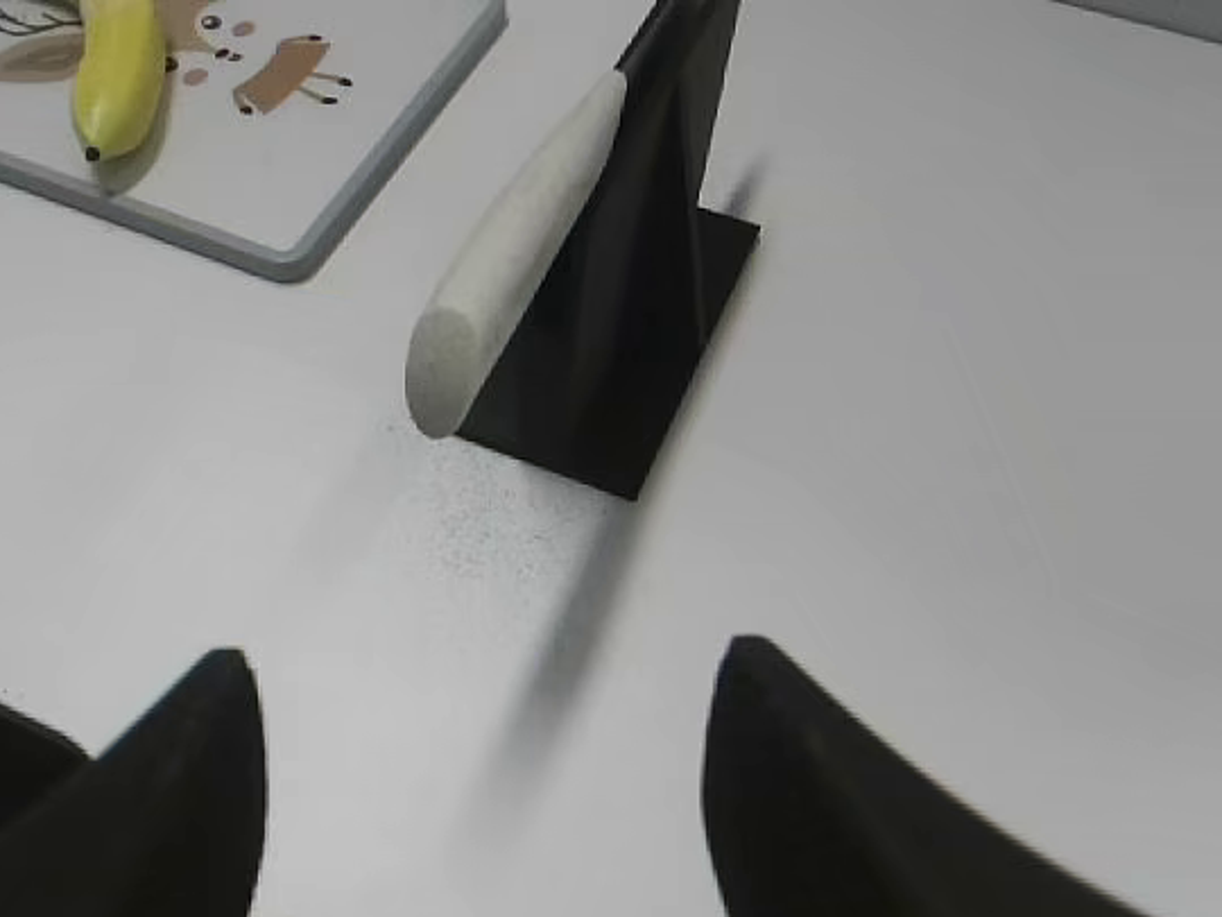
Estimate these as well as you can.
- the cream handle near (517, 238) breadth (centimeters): 2.2
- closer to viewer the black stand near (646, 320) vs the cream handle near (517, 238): cream handle
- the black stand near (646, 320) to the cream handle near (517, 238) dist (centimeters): 16.1
